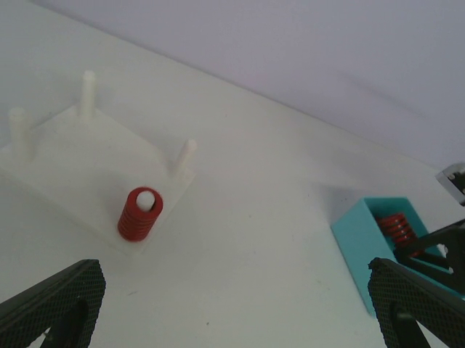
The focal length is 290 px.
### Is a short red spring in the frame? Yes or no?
yes

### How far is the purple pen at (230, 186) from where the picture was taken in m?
can't see any purple pen

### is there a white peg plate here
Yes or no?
yes

